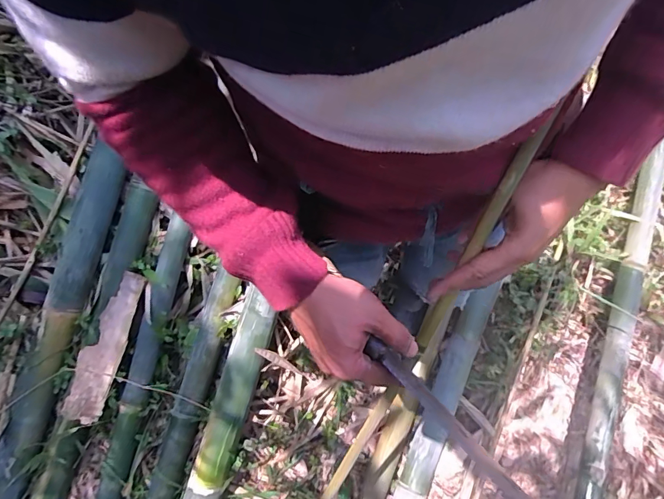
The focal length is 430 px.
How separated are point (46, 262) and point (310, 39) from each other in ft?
3.976

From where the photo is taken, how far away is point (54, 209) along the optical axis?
3.732ft

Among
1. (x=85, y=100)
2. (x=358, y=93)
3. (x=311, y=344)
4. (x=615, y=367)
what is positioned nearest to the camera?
(x=358, y=93)

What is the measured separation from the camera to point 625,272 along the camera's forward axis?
1.048 metres

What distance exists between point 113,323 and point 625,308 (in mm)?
1238

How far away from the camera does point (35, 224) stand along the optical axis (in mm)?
1125

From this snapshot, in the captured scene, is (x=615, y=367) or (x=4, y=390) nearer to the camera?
(x=615, y=367)

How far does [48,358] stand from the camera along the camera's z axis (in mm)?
1066

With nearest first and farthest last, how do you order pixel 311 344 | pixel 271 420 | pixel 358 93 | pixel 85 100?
1. pixel 358 93
2. pixel 85 100
3. pixel 311 344
4. pixel 271 420

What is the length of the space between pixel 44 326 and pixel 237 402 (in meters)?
0.528

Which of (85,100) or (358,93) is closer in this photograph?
(358,93)

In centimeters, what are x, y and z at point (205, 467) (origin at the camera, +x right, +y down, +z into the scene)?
(-28.8, 49.7, 98.0)

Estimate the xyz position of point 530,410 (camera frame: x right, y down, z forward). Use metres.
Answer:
(0.533, 0.432, 1.154)

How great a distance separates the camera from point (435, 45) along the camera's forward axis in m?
0.200

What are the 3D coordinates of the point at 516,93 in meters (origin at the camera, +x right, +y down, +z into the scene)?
(0.108, -0.091, 0.252)

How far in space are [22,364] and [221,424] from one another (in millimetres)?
578

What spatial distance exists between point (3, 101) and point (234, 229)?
112.0 centimetres

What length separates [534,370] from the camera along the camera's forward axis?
3.861 feet

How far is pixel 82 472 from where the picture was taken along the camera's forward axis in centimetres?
109.7

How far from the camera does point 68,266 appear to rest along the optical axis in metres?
1.072

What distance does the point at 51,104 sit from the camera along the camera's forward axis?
111.9cm

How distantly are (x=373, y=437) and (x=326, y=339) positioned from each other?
88.5 cm

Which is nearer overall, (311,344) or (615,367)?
(311,344)
